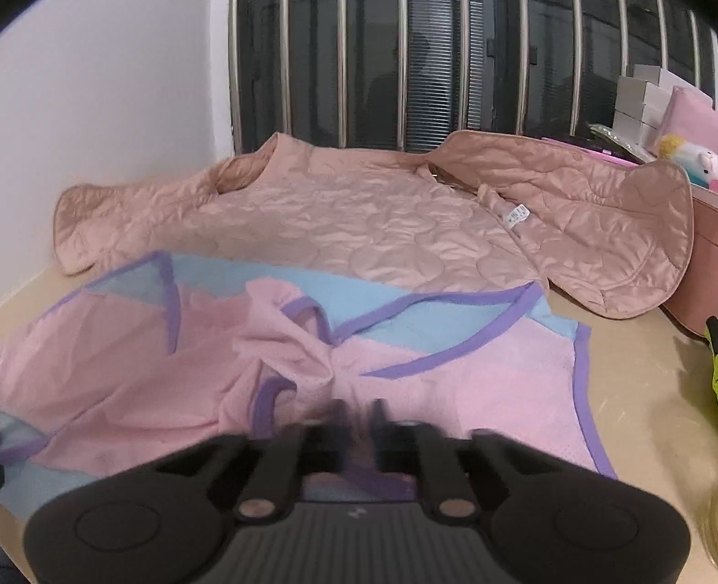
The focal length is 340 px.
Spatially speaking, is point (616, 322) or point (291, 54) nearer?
point (616, 322)

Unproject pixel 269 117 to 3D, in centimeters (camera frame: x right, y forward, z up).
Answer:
(-22.2, 76.5, 44.5)

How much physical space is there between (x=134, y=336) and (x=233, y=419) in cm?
13.9

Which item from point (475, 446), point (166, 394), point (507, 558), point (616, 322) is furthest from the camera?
point (616, 322)

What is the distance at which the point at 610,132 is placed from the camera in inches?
19.88

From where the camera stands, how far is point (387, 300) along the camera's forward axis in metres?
0.260

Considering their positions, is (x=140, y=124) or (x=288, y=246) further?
(x=140, y=124)

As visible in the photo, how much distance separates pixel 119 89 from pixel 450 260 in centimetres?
70.7

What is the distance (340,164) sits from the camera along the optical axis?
2.303 feet

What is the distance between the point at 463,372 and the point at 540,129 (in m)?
0.716

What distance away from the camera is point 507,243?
0.363 m

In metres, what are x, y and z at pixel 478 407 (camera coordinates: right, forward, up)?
(0.067, 0.174, -0.063)

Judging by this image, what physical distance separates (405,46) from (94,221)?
0.703m

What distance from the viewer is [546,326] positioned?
22.4 cm

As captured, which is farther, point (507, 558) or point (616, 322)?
point (616, 322)

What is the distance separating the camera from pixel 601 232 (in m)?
0.360

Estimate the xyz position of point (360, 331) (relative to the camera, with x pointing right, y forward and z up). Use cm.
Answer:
(0.1, 23.3, -2.7)

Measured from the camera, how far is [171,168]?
704mm

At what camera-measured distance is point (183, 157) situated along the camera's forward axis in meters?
0.743

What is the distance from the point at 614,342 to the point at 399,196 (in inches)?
15.32

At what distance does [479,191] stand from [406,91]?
0.306 meters

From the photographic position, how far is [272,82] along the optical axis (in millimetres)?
718

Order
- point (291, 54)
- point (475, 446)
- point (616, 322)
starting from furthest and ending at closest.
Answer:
point (291, 54) > point (616, 322) > point (475, 446)
